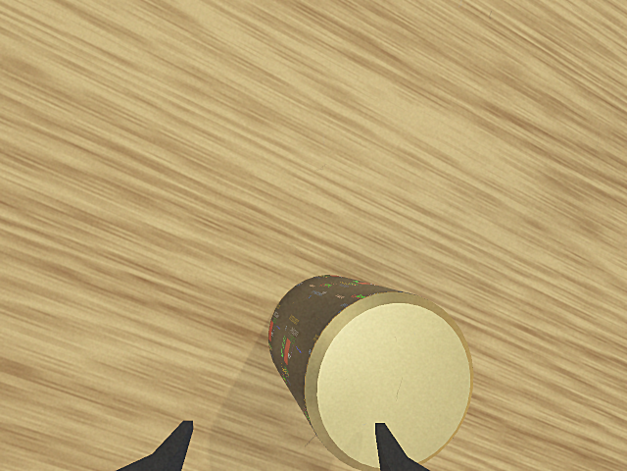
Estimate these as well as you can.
The camera's distance to the point at [302, 126] is greater than its distance to the can @ [371, 367] by 10.7 centimeters.
From the viewpoint of this photo, the point at [189, 244] is 27.9 centimeters away.
The image puts the point at [32, 459] at a depth of 25.9 centimeters.
From the lens, the point at [150, 73] is about 27.5 centimeters away.
Looking through the camera, the point at [267, 11] is about 29.2 centimeters away.
